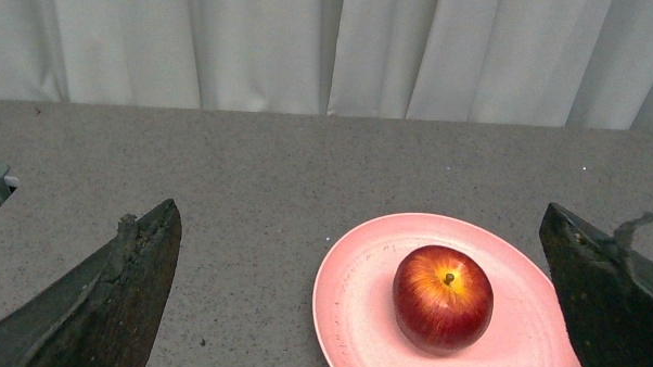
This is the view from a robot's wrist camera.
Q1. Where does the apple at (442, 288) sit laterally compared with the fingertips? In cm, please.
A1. The left/right gap between the gripper fingers and the apple at (442, 288) measures 8.8 cm to the right.

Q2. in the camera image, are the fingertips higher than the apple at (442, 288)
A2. Yes.

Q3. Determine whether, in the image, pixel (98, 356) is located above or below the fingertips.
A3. Pixel (98, 356) appears below the fingertips in the image.

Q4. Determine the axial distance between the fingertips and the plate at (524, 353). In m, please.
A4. In the pointing direction, the distance still to close between the jaws and the plate at (524, 353) is 0.146 m.

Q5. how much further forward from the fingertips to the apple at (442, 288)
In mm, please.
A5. The remaining forward travel before the fingers are even with the apple at (442, 288) is 155 mm.

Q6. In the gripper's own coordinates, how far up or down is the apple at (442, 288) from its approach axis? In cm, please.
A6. For the arm to point straight at the apple at (442, 288), its up/down shift in the end effector's frame is 20.5 cm down.

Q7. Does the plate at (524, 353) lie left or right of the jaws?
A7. Measured against the claw, the plate at (524, 353) lies right.

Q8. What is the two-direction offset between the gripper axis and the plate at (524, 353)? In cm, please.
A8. The alignment correction needed for the plate at (524, 353) in the gripper's own frame is 16.7 cm to the right and 27.5 cm down.

